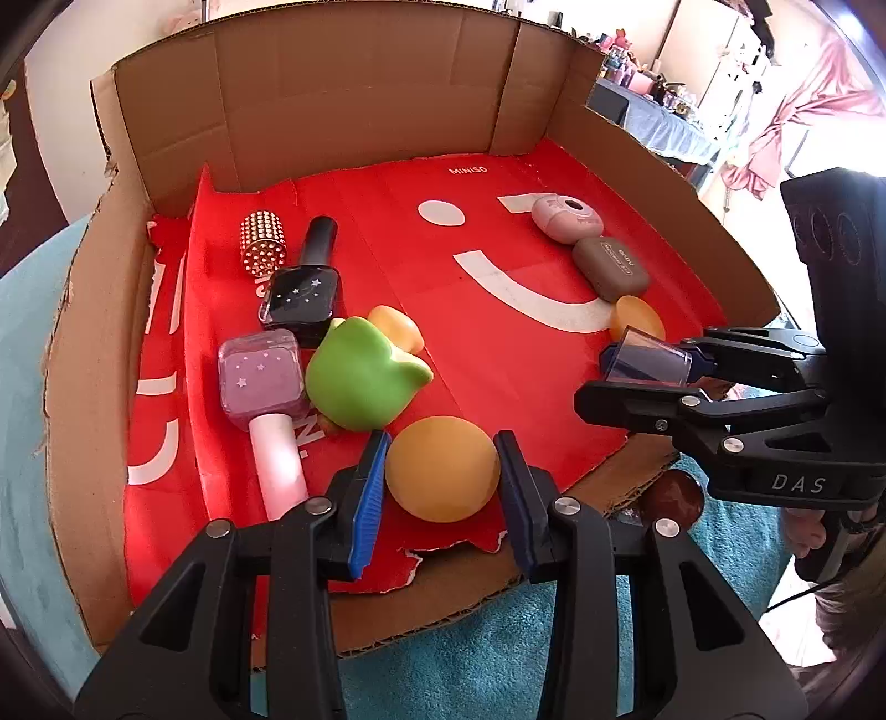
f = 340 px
### I'd like to know the width of the green toy at (361,381). (Unit: centimetres) Just the number.
3.6

### How far apart are the yellow disc at (441,466) and the green toy at (361,381) in real space, point to point (centimetres)? Just the number.
3.7

### Checking: how far is the yellow disc at (441,466) from my camera right now (centimetres)? Just the number.
10.2

